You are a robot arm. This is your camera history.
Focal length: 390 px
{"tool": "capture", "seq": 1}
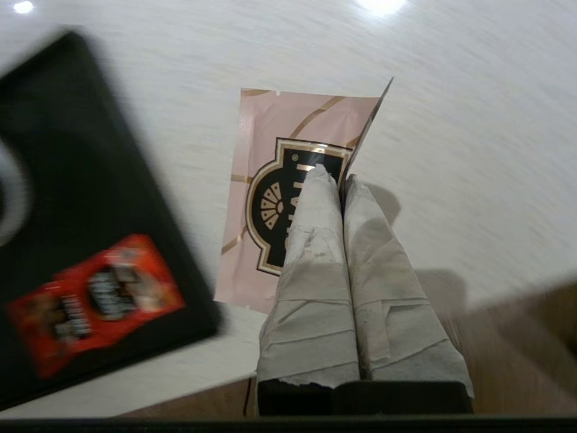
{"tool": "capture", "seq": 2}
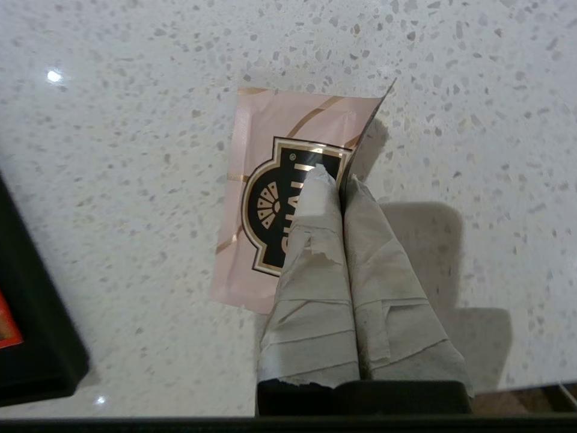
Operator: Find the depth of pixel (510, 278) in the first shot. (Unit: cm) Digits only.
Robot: 23.4
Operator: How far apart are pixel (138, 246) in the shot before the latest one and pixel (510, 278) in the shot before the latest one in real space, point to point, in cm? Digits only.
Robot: 26.3
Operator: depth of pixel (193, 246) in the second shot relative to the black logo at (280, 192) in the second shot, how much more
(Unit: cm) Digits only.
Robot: 2.7
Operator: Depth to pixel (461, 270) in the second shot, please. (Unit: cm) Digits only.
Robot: 14.9
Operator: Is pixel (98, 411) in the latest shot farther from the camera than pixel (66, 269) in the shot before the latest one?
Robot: no
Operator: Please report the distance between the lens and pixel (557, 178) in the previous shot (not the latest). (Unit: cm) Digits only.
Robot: 21.6
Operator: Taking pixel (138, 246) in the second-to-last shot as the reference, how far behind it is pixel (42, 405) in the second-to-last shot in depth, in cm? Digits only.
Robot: 7.1
